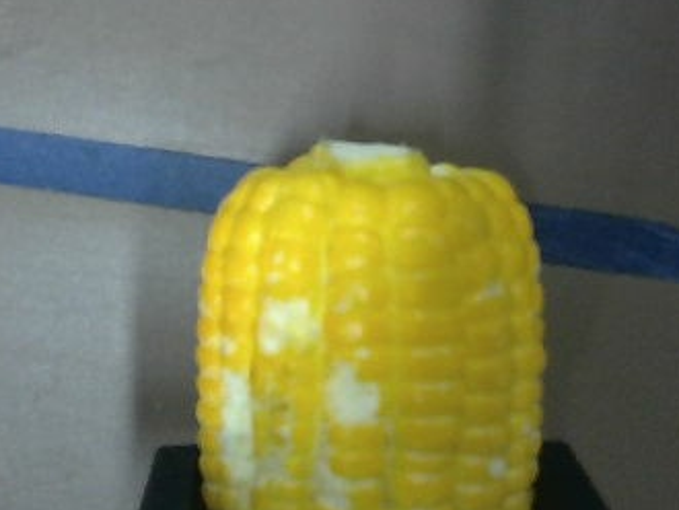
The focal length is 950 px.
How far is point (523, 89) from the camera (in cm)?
16.4
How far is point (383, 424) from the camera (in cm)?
11.5
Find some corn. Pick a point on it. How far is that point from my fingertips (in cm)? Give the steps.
Where the fingertips would meet: pixel (359, 497), depth ~ 16.0 cm
Corn: pixel (373, 348), depth ~ 11.5 cm
Forward = object depth - fingertip depth = 11.5 - 16.0 = -4.5 cm
Right of the fingertips ~ -0.2 cm
Down from the fingertips ~ -3.4 cm
Distance = sqrt(forward**2 + right**2 + down**2) = sqrt((-4.5)**2 + (-0.2)**2 + (-3.4)**2) = 5.6 cm
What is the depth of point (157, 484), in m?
0.141
